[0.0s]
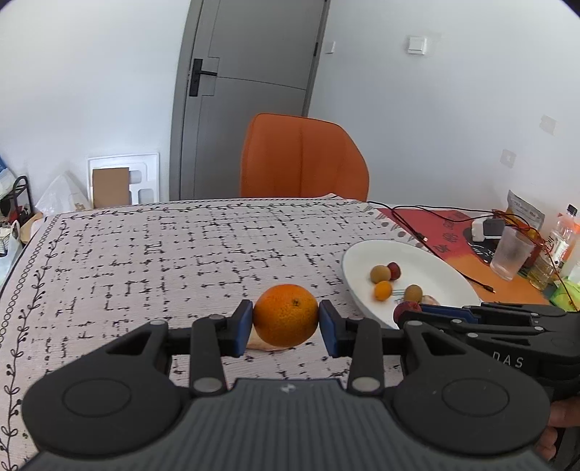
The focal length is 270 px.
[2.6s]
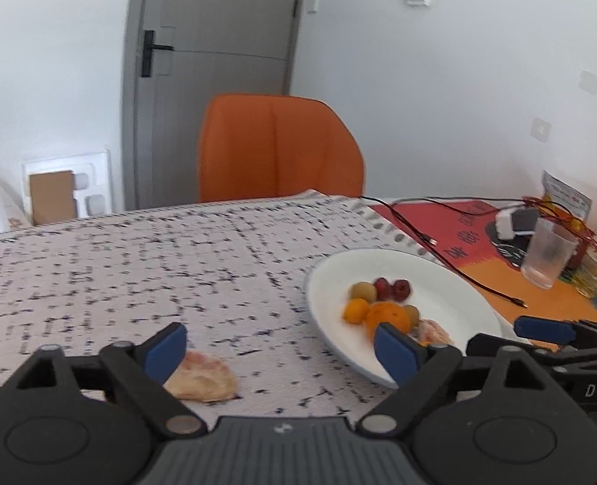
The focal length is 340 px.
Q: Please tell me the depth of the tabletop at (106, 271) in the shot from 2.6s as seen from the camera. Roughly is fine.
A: Approx. 33 cm.
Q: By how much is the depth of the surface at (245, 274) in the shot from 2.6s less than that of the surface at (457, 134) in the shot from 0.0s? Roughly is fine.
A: 44 cm.
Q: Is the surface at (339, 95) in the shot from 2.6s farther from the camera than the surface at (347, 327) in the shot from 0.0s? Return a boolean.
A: True
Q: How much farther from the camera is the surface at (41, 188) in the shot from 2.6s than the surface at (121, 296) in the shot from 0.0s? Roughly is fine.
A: 98 cm.
